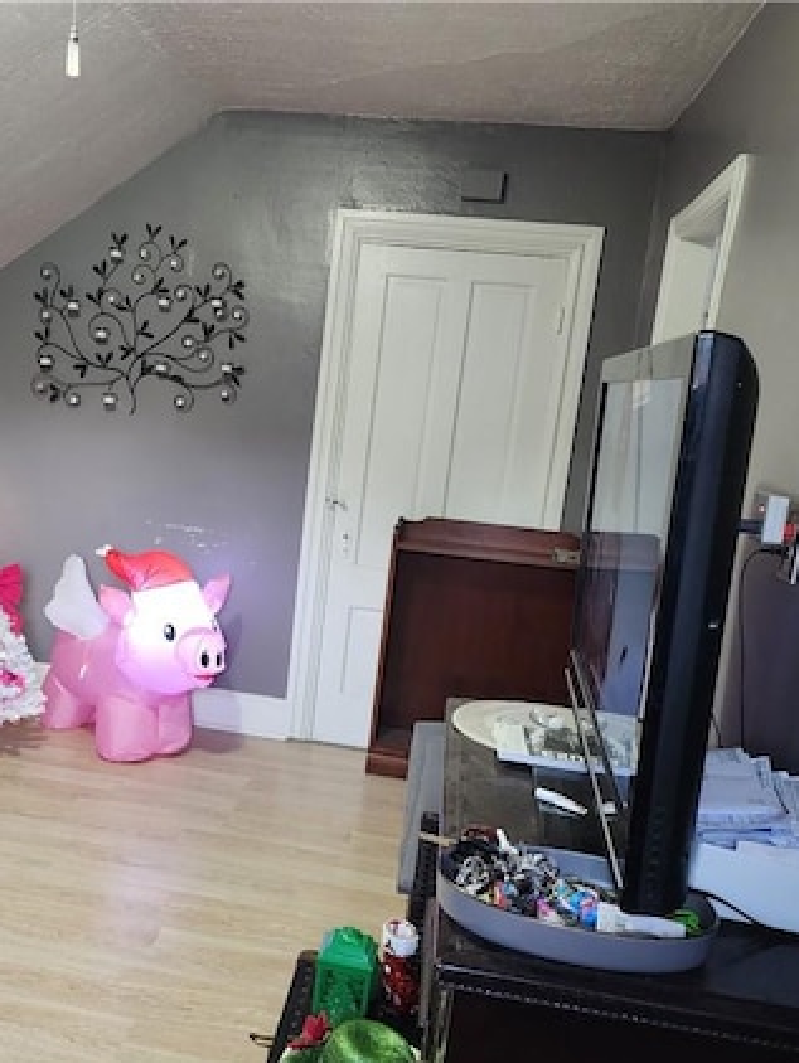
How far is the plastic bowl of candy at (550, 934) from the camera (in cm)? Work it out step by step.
Edge pixels: (436, 883), (716, 934)
Real span ≈ 31.0 cm
Span in pixels = √((716 - 436)² + (934 - 883)²) = 285 px
Focal length ≈ 1070 px
Distance = focal length × real span / span in pixels = 1070 × 31.0 / 285 = 116.4 cm
